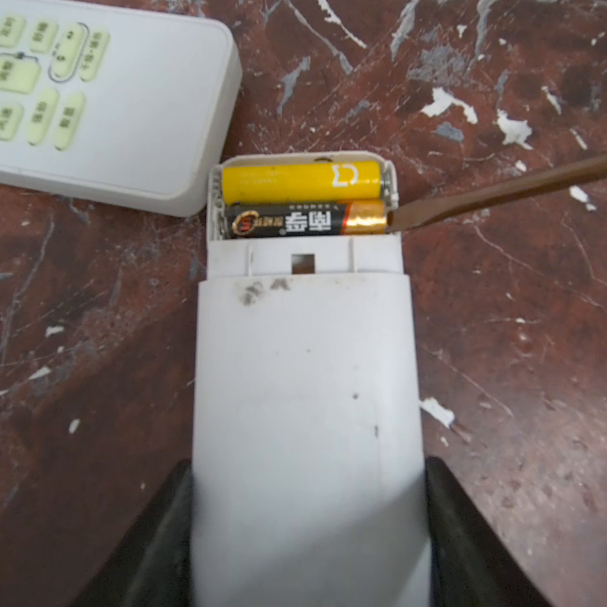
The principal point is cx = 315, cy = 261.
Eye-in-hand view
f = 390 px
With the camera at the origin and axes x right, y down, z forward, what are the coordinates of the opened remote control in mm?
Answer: (-3, 22, 87)
